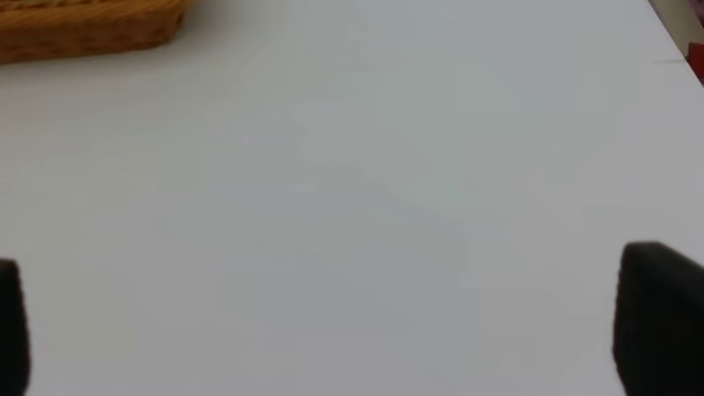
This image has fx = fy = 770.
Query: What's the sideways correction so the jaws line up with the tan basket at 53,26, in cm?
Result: left: 15.3
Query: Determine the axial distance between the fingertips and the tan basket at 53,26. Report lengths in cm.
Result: 36.1
